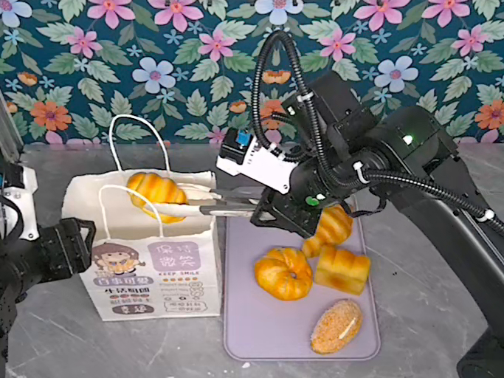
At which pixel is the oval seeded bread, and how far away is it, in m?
(338, 325), 0.903 m
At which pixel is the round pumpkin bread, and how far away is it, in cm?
(284, 273), 98.1 cm
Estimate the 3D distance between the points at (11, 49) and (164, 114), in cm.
33.3
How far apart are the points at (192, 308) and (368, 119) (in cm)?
53.5
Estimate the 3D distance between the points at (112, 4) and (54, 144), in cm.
41.0
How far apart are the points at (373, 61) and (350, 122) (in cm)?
61.4
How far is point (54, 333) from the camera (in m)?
0.961
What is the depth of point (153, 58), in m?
1.094
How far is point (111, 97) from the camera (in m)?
1.165
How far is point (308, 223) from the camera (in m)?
0.633
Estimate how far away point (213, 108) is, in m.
1.195
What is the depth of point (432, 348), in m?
0.931
